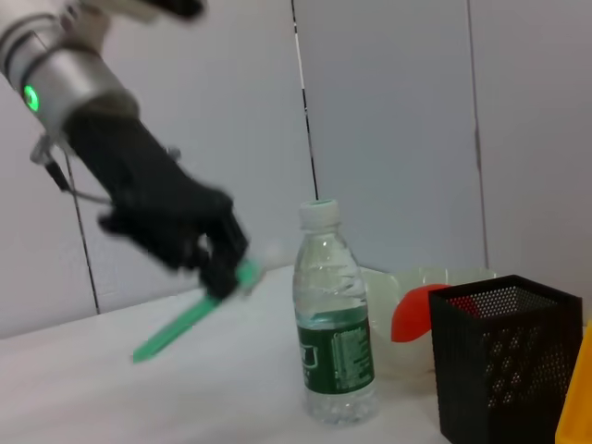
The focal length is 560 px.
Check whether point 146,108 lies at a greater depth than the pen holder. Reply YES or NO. YES.
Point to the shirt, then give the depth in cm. No shirt visible.
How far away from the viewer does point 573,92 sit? 54.1 centimeters.
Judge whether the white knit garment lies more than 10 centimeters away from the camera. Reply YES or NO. No white knit garment in this image.
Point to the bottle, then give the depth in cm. 335,343, 43.4 centimeters
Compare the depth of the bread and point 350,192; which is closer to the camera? Bread not visible.
